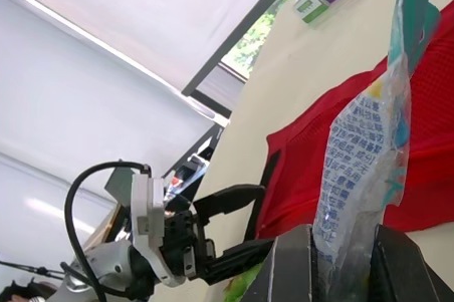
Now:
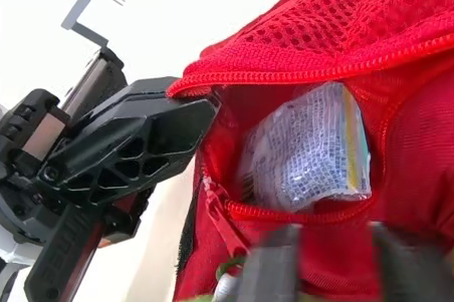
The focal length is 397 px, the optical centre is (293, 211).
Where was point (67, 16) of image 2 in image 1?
[189, 86]
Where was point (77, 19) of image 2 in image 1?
[196, 88]
